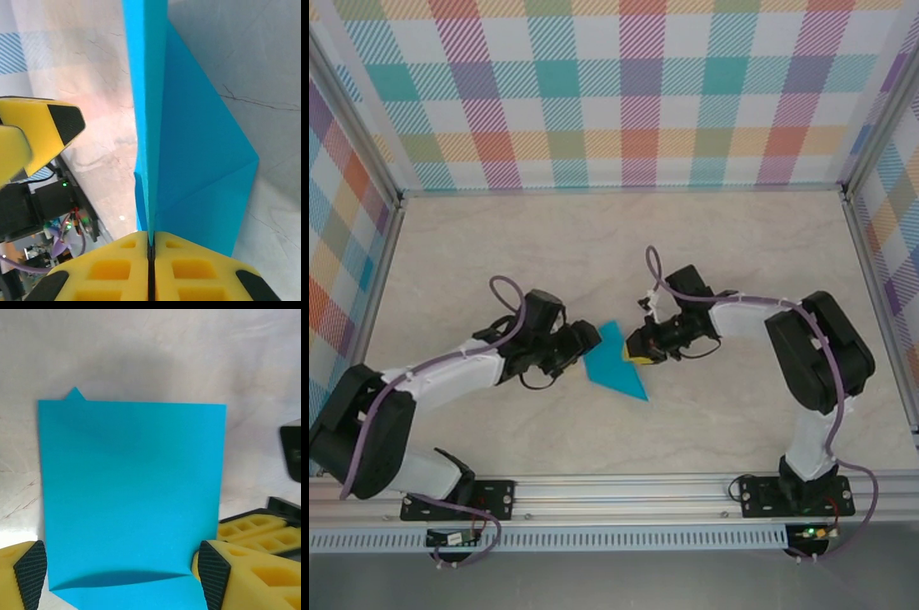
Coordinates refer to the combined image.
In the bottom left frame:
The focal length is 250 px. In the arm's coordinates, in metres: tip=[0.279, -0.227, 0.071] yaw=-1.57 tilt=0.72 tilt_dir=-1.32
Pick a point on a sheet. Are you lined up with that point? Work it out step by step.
Sheet: at (132, 491)
Where the gripper would land if it went straight down: (60, 507)
Gap right in the image ≈ 0.033 m
Gap up in the image ≈ 0.006 m
Image right, in the arm's axes = (cos(yaw), sin(yaw)) = (cos(-1.57), sin(-1.57)) = (0.001, -1.000)
Image up, in the arm's axes = (-sin(yaw), cos(yaw)) = (1.000, 0.001)
Move = gap right × image right + gap up × image up = 0.033 × (0.001, -1.000) + 0.006 × (1.000, 0.001) = (0.006, -0.033) m
Goal = tip + move = (0.279, -0.227) + (0.006, -0.033) = (0.285, -0.260) m
Distance to move = √(0.006² + (-0.033)²) = 0.034 m
Lined up (within 0.02 m)? 0.034 ≥ 0.02, so no
